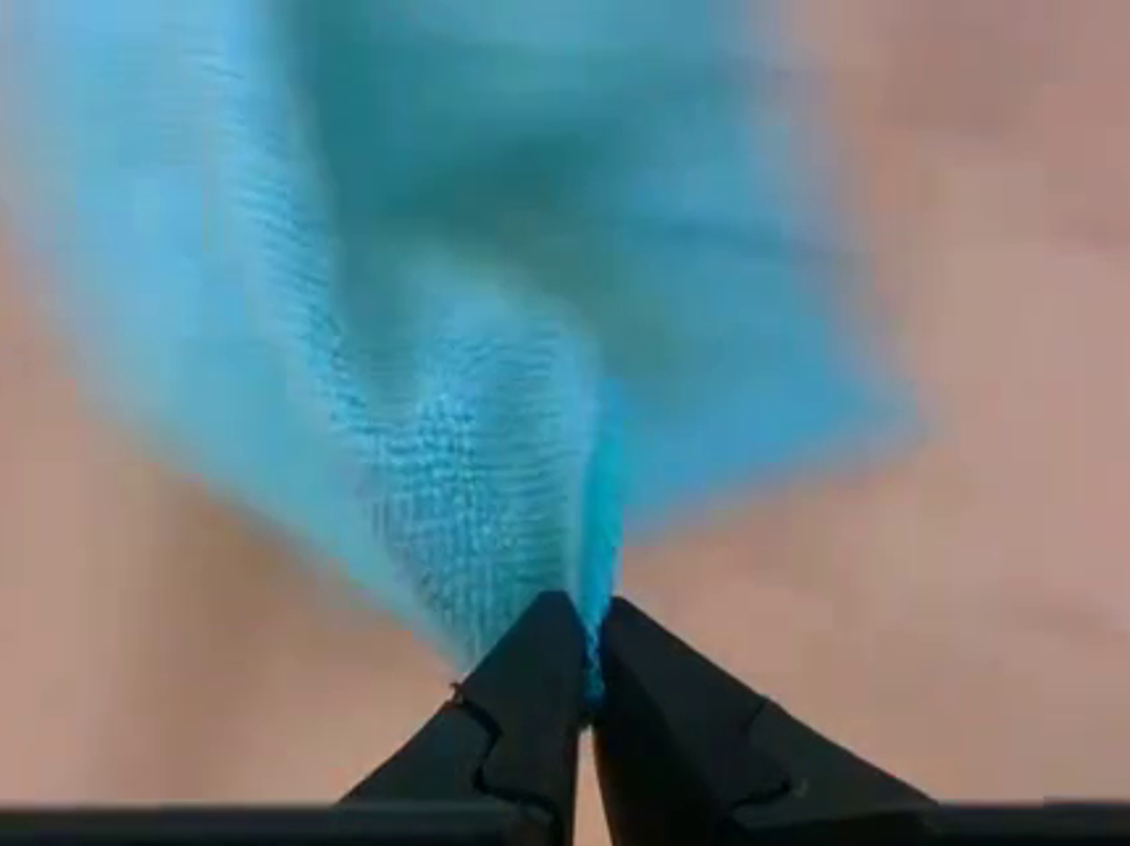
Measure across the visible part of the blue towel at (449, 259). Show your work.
Real size ≈ 20.9 cm
Endpoints: (96, 377), (794, 145)
Apparent size = √((794 − 96)² + (377 − 145)²) = 736 px
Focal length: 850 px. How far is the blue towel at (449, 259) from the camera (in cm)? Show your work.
Depth = focal length × real size ÷ apparent size = 850 × 20.9 ÷ 736 = 24.1 cm
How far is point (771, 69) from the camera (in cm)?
25.5
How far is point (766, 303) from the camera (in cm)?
25.8
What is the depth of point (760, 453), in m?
0.262
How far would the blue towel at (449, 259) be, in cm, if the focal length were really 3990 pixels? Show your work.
Depth = focal length × real size ÷ apparent size = 3990 × 20.9 ÷ 736 = 113.3 cm
